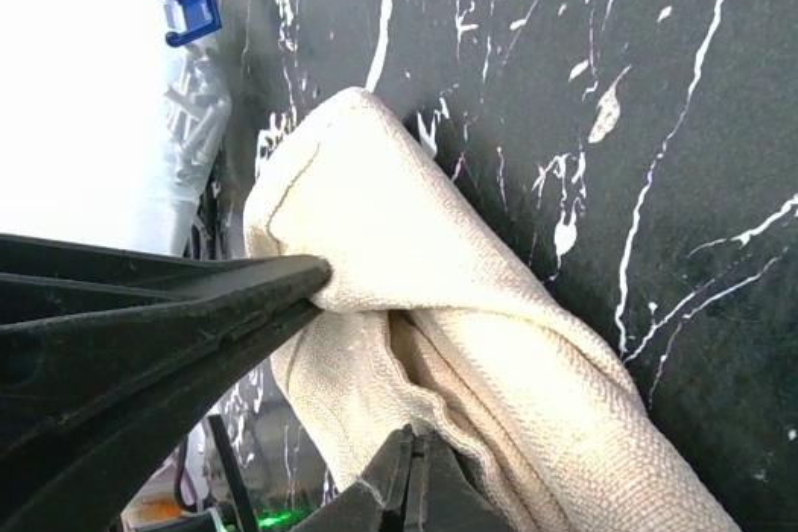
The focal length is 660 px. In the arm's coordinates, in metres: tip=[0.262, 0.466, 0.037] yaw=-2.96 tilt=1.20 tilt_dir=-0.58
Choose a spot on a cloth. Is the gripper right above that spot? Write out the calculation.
Cloth: at (444, 350)
Where the gripper would land: (413, 443)
Gap right in the image ≈ 0.009 m
Gap up in the image ≈ 0.023 m
Image right, in the arm's axes = (cos(yaw), sin(yaw)) = (cos(-2.96), sin(-2.96)) = (-0.984, -0.181)
Image up, in the arm's axes = (-sin(yaw), cos(yaw)) = (0.181, -0.984)
Move = gap right · image right + gap up · image up = 0.009 · (-0.984, -0.181) + 0.023 · (0.181, -0.984) = (-0.005, -0.024) m
Goal = tip + move = (0.262, 0.466) + (-0.005, -0.024) = (0.257, 0.442) m
Distance to move = √((-0.005)² + (-0.024)²) = 0.025 m
Lined up (within 0.02 m)? 0.025 ≥ 0.02, so no
